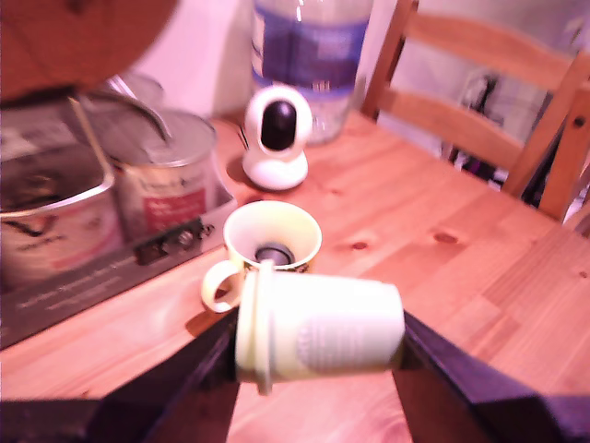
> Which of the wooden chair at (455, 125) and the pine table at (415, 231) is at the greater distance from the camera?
wooden chair
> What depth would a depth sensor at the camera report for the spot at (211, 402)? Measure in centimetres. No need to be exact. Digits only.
10
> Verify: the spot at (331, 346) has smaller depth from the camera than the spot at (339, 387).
yes
